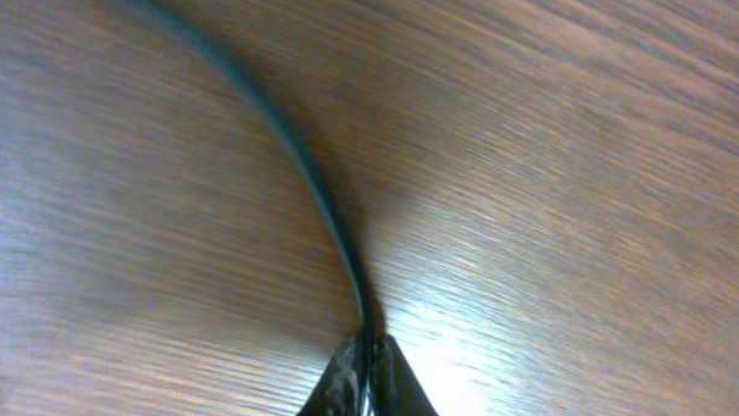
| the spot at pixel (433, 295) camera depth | 3.8 in |
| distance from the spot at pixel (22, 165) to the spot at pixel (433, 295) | 3.7 in |
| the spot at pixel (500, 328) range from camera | 4.0 in |
